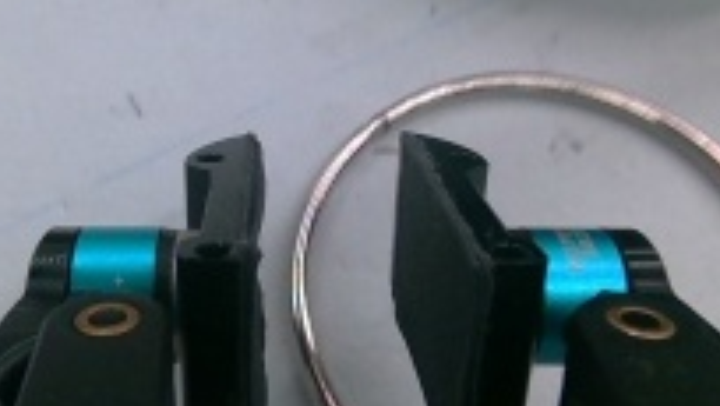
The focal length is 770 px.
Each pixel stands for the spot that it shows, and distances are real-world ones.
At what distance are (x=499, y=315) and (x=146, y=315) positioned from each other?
0.114 ft

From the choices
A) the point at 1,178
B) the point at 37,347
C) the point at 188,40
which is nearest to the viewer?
the point at 37,347

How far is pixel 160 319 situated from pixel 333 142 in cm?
7.9

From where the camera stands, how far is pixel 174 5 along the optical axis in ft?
0.510

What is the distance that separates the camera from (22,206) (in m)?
0.128

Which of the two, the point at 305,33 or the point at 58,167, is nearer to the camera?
the point at 58,167

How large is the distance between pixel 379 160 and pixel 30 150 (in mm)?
64

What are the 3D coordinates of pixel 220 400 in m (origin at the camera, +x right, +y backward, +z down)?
(-0.014, -0.075, 0.020)

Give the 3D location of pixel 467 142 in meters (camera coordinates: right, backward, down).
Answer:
(0.020, -0.148, -0.011)

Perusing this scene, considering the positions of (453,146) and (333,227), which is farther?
(333,227)

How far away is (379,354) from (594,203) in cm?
5.0

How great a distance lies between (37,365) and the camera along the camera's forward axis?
0.062 metres

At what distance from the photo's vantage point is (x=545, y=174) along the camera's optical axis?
14.7 centimetres

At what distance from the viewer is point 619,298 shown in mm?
81

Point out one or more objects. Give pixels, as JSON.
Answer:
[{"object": "key ring", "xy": [538, 82]}]

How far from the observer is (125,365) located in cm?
6.3

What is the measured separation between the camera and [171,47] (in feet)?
0.491

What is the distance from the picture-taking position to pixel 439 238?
0.090 m
